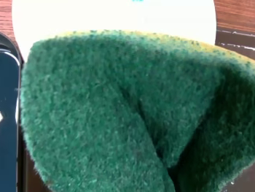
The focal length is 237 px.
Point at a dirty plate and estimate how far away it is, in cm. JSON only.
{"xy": [111, 12], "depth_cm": 22.9}
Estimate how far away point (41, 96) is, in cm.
6.7
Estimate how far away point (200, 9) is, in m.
0.238
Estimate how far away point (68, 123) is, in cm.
6.8
